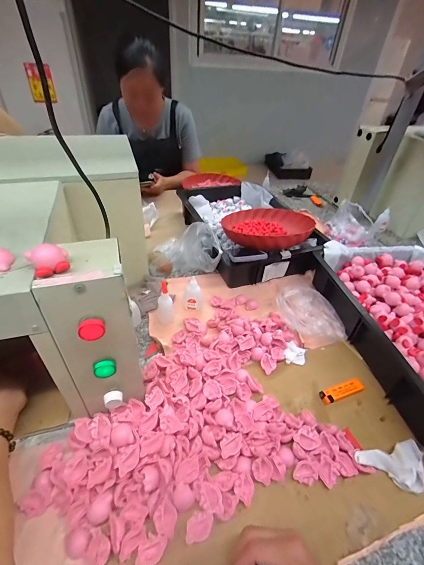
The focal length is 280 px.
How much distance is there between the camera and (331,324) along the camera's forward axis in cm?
63.8

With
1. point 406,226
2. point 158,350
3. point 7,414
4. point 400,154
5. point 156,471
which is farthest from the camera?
point 406,226

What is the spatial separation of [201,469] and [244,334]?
10.17 inches

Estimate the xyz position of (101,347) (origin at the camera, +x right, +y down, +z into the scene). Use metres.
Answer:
(-0.143, 0.085, 0.366)

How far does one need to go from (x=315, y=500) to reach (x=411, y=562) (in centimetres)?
12.2

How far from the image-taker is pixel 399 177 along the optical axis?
0.988 meters

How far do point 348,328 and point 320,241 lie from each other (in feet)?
0.883

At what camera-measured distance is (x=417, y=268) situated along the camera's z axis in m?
0.742

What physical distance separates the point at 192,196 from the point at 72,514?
2.782ft

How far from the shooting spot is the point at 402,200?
1.036 metres

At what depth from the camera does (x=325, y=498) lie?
38.9 cm

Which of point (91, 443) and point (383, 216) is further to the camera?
point (383, 216)

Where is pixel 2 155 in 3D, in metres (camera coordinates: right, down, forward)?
(-0.449, -0.273, 0.603)

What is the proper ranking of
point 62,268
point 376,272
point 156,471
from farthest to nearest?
1. point 376,272
2. point 156,471
3. point 62,268

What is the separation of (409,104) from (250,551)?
111.5 cm

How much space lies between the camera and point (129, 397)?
0.436 metres

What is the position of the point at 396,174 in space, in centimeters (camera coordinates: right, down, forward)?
(64.4, -37.9, 98.4)

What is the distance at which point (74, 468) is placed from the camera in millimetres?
379

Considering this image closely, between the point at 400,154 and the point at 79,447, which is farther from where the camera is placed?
the point at 400,154

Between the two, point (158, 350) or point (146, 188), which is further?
point (146, 188)

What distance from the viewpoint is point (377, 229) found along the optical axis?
3.392 feet

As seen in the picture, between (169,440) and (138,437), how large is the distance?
4.6cm

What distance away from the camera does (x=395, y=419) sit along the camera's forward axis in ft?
1.578
